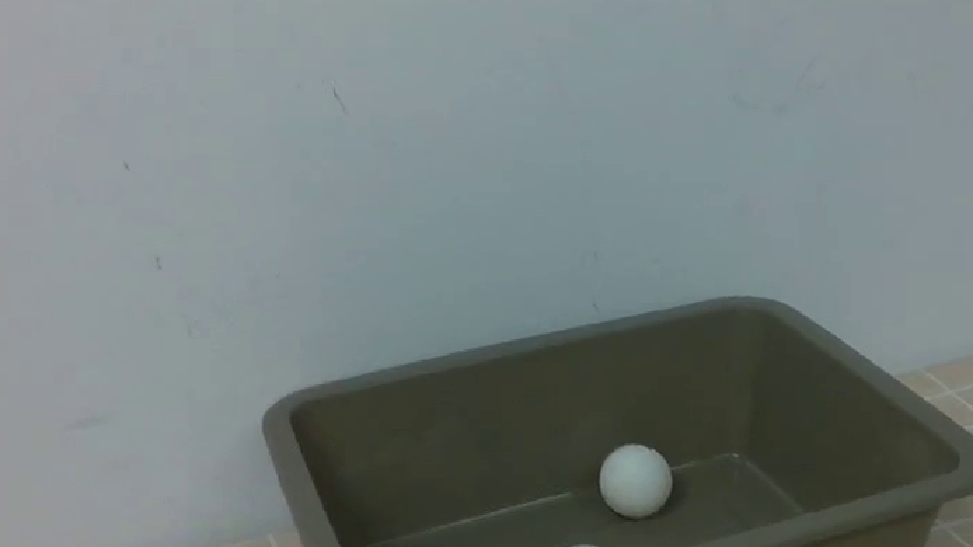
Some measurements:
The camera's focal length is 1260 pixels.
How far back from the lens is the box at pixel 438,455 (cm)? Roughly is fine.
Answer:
70 cm
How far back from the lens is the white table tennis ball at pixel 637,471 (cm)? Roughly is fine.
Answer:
70 cm
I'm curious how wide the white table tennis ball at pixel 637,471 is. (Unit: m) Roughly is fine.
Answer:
0.04 m
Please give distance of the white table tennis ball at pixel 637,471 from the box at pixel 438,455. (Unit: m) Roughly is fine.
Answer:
0.11 m
